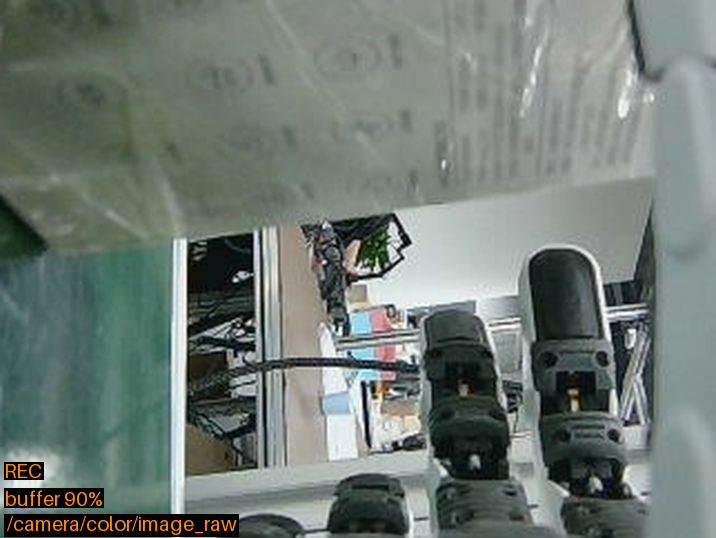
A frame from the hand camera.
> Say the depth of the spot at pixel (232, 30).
5.5in
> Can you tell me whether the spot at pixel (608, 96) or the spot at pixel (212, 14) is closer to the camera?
The spot at pixel (212, 14)
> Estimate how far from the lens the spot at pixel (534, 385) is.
8.3in
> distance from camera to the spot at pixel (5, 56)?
5.6in
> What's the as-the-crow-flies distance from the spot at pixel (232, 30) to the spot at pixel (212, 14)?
0.2in
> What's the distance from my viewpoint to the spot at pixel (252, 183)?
7.4in
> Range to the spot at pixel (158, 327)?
12.8in
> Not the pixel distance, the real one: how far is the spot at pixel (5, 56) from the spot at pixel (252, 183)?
2.2in
